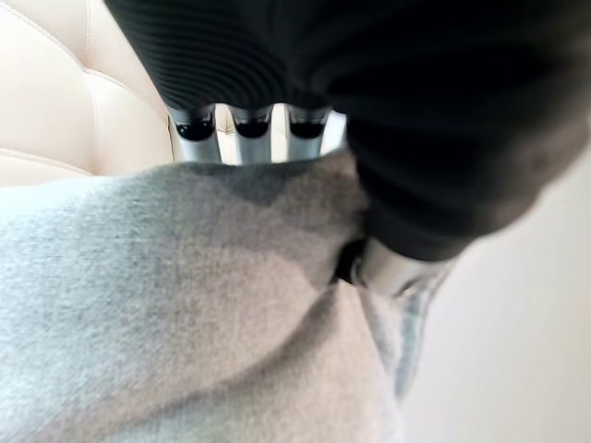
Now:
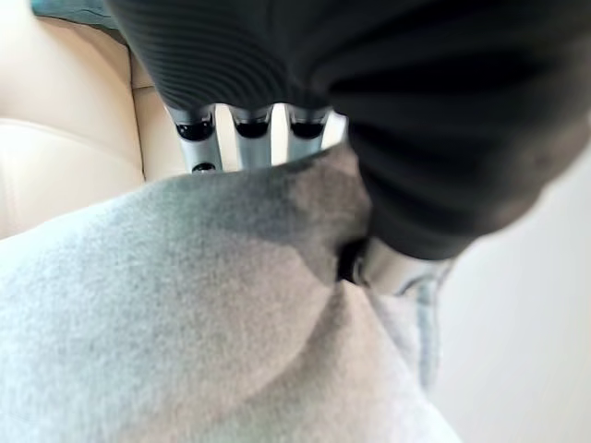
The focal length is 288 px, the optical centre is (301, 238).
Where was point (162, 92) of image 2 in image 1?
on the gripper
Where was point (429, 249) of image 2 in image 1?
on the gripper
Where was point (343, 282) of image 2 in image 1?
moved
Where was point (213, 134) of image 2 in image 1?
on the gripper
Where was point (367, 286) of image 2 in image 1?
moved
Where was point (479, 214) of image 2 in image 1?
on the gripper
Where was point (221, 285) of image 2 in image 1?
moved
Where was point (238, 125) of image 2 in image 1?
on the gripper
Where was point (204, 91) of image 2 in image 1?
on the gripper
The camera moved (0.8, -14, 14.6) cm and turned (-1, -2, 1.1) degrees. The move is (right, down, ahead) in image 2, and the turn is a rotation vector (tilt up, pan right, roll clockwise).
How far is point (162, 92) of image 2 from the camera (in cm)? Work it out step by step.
Match in image 1: it moves with the camera, so can't triangulate
Estimated depth ≈ 8.7 cm
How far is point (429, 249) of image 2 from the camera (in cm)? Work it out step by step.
Match in image 1: it moves with the camera, so can't triangulate
Estimated depth ≈ 7.8 cm
